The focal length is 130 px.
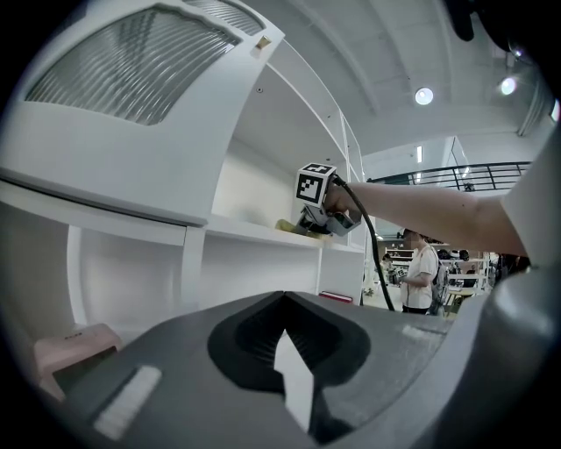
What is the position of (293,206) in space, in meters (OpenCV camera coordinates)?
(0.049, -0.084, 0.560)

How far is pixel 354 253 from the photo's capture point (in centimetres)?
61.6

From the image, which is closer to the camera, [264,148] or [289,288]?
[264,148]

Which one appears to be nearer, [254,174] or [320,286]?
[254,174]

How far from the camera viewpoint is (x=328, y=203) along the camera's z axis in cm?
27.0

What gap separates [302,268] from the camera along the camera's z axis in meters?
0.641

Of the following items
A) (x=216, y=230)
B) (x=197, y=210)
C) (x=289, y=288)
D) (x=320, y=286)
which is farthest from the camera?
(x=320, y=286)

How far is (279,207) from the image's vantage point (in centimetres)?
51.0

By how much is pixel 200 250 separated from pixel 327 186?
23.6 cm

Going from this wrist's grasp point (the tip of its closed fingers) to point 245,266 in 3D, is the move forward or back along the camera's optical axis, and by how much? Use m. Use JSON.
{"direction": "forward", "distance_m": 0.314}

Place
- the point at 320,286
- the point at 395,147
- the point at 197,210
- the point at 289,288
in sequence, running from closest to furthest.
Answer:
the point at 197,210
the point at 289,288
the point at 320,286
the point at 395,147

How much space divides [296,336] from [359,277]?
24.99 inches

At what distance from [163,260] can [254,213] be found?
0.289 meters

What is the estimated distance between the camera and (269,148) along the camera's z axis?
1.361 ft

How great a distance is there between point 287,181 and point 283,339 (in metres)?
0.710

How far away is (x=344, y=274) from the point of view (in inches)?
24.86

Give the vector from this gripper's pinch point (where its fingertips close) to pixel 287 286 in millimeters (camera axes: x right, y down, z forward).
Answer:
(20, 217, 451)

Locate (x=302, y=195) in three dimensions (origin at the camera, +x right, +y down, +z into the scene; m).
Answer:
(0.044, -0.062, 0.267)

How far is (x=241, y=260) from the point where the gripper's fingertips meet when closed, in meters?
0.339

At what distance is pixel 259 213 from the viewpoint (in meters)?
0.442

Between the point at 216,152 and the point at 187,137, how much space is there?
26mm

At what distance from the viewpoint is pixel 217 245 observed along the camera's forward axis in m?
0.362

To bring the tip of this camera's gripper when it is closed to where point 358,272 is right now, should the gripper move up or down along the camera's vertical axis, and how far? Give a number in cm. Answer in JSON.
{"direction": "down", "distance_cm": 17.6}

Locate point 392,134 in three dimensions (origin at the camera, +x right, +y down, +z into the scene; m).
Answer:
(3.260, -2.705, 2.756)

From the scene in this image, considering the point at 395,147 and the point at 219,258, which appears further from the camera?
the point at 395,147

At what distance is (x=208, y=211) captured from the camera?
93 millimetres

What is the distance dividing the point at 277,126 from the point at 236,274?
1.513ft
